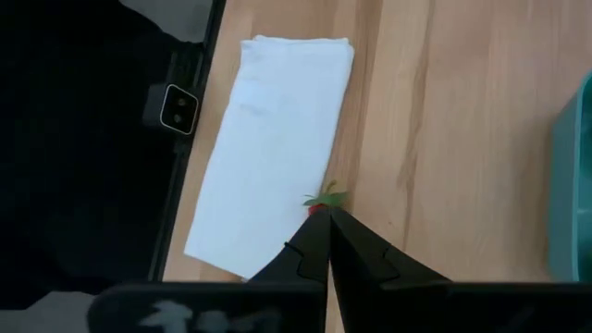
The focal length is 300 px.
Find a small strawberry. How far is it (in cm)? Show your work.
Position in the image: (329, 199)
Opposite edges: (308, 210), (338, 192)
Size in the image = √((338 − 308)² + (210 − 192)²) = 35 px
Actual size ≈ 3.0 cm
Distance = focal length × actual size / size in the image = 300 × 3.0 / 35 = 25.7 cm
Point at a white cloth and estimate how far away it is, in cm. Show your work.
Position in the image: (276, 135)
Opposite edges: (236, 274), (302, 40)
Size in the image = √((302 − 236)² + (274 − 40)²) = 243 px
Actual size ≈ 23.5 cm
Distance = focal length × actual size / size in the image = 300 × 23.5 / 243 = 29.0 cm
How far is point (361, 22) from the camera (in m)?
0.294
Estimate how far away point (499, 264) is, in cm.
22.1
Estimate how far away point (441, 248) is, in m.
0.235
